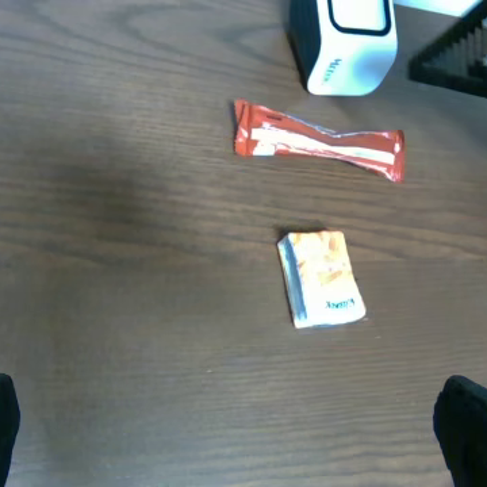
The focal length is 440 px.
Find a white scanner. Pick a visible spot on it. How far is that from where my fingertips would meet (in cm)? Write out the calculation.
Where the fingertips would meet: pixel (222, 400), depth ≈ 9.5 cm
White scanner: pixel (341, 29), depth ≈ 40.3 cm
Ahead = object depth − fingertip depth = 40.3 − 9.5 = 30.8 cm
Right of the fingertips ≈ 10.6 cm
Down from the fingertips ≈ -23.2 cm
Distance = √(ahead² + right² + down²) = √(30.8² + 10.6² + (-23.2)²) = 40.0 cm
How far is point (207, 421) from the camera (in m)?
0.306
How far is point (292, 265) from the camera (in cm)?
35.1
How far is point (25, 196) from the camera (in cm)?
32.8
